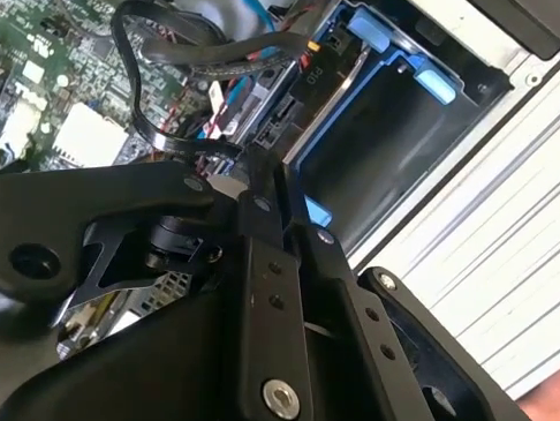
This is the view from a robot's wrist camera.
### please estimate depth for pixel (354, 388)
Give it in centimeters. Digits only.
8.2

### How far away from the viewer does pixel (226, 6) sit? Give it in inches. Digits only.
11.8

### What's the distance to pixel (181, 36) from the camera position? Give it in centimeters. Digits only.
29.3

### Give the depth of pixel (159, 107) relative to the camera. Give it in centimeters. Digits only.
32.2

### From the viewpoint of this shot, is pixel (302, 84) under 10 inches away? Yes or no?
yes

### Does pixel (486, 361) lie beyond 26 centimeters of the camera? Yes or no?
yes

